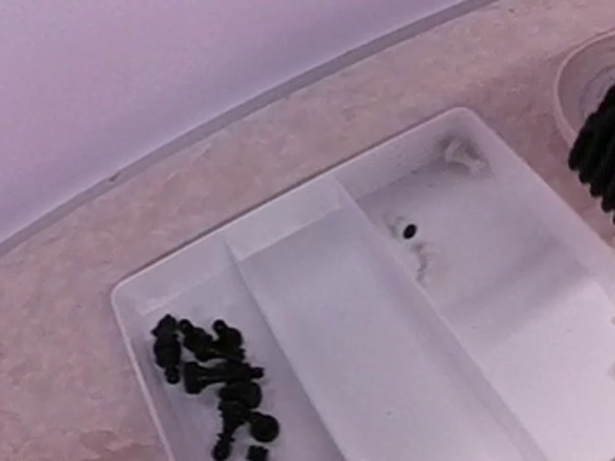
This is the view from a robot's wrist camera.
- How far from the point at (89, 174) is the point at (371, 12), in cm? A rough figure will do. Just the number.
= 29
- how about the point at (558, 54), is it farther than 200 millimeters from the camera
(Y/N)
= Y
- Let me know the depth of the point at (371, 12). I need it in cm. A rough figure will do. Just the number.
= 54
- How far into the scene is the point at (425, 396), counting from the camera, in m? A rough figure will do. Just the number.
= 0.32
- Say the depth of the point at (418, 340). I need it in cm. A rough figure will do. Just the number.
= 34
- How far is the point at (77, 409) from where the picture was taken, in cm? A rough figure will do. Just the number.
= 37
